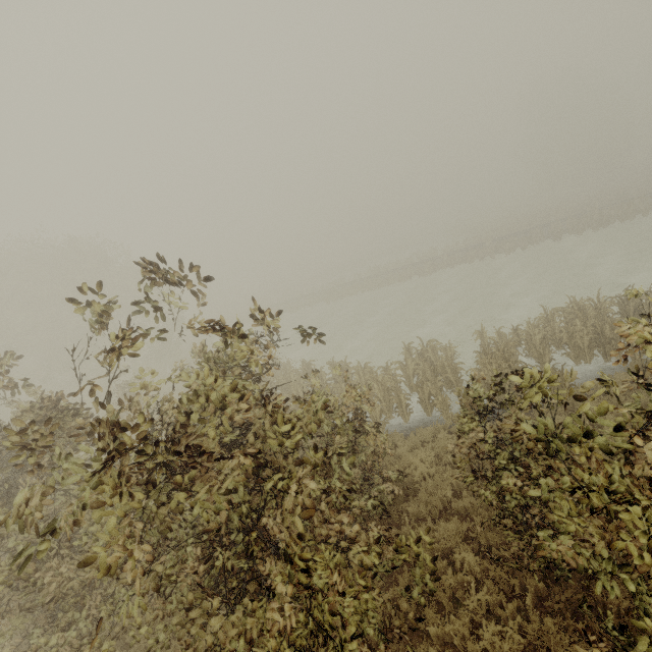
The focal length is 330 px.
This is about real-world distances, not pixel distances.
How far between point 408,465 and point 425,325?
14726 mm

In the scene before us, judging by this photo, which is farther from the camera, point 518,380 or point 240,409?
point 240,409

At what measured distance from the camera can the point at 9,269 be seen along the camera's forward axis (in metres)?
24.9

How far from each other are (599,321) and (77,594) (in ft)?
56.2

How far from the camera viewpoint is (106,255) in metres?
29.9

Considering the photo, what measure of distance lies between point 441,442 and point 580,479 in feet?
23.5

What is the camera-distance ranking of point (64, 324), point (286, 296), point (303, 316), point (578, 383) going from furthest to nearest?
point (286, 296), point (303, 316), point (64, 324), point (578, 383)

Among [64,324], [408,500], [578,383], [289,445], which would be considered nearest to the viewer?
[289,445]

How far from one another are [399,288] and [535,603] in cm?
3291

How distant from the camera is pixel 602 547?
2566mm

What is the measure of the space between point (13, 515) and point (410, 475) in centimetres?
852

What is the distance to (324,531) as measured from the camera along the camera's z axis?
4469 millimetres

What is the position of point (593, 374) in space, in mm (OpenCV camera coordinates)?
(9100, 1647, 11094)

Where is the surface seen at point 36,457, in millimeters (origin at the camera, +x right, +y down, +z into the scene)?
(-3395, 1545, 3818)

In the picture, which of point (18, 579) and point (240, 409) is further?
point (18, 579)

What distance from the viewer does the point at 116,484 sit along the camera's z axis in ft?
10.2

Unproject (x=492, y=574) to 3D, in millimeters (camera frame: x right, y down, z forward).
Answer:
(3046, 4536, 5961)

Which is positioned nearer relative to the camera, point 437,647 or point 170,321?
point 437,647

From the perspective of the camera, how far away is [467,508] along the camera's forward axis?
25.1ft

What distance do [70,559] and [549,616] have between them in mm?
8747

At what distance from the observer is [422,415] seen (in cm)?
1235

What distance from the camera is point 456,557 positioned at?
665cm
